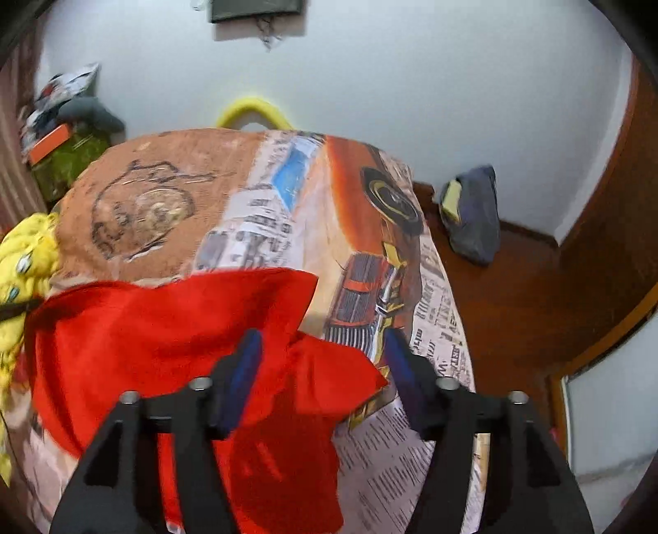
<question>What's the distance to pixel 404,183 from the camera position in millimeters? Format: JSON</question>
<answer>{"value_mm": 519}</answer>
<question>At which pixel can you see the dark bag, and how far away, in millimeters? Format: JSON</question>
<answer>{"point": [473, 214], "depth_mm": 1050}</answer>
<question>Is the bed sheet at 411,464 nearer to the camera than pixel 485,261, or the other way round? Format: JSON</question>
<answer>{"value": "bed sheet at 411,464"}</answer>
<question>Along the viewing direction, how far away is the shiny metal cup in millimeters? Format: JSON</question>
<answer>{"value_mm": null}</answer>
